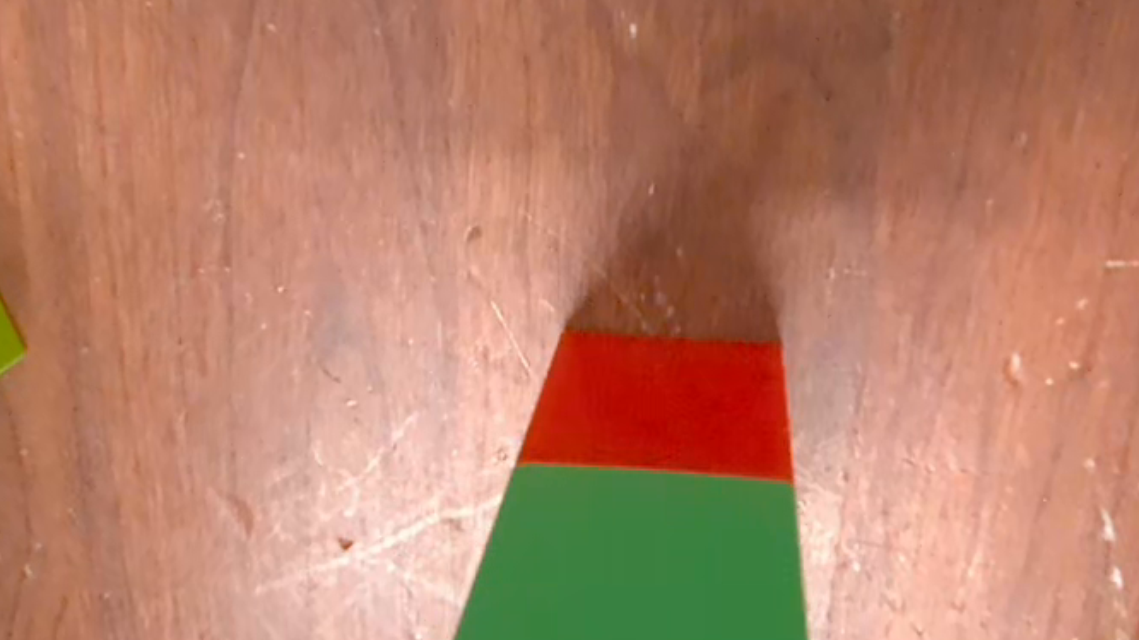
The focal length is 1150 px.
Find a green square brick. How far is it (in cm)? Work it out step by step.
Location: (638, 589)
Endpoints: (472, 586), (805, 601)
Size in the image = √((805 - 472)² + (601 - 586)²) = 333 px
True size ≈ 3.3 cm
Depth = focal length × true size / size in the image = 1150 × 3.3 / 333 = 11.4 cm
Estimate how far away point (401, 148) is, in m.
0.161
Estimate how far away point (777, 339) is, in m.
0.165
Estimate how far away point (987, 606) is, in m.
0.175
